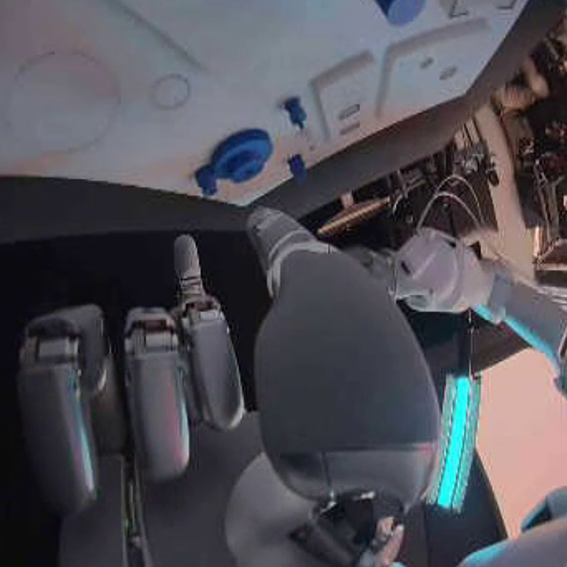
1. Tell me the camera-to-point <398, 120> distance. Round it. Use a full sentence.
From where the picture was taken, point <398, 120> is about 27 centimeters away.
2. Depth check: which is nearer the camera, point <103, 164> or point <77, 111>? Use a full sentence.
Comparing how far point <103, 164> and point <77, 111> are from the camera, the nearer is point <77, 111>.
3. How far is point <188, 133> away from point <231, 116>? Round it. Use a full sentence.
The 3D distance between point <188, 133> and point <231, 116> comes to 4 centimeters.
